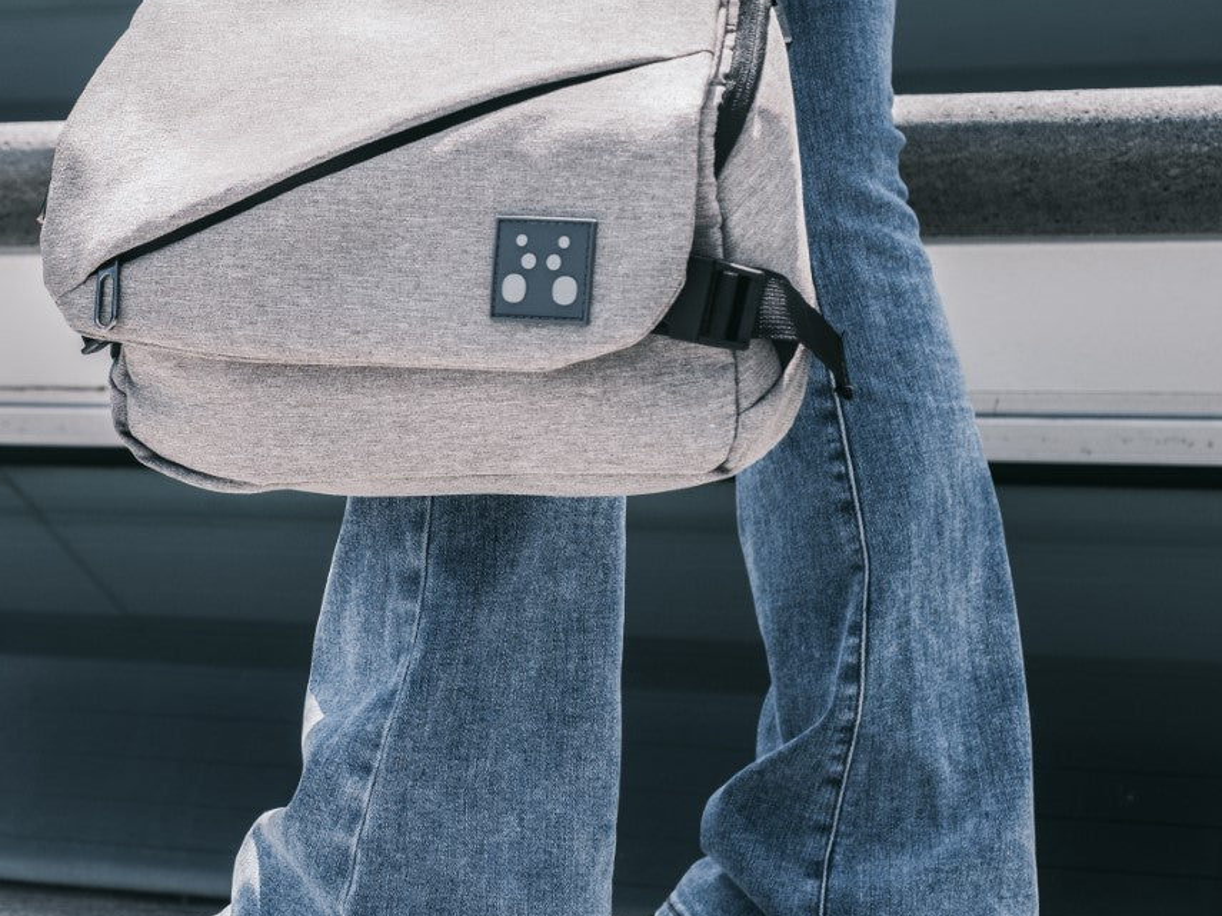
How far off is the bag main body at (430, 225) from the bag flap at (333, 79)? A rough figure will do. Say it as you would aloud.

eight centimetres

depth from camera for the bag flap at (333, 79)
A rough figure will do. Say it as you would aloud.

one hundred twenty-one centimetres

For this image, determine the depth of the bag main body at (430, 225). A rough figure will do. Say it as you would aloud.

one hundred seventeen centimetres

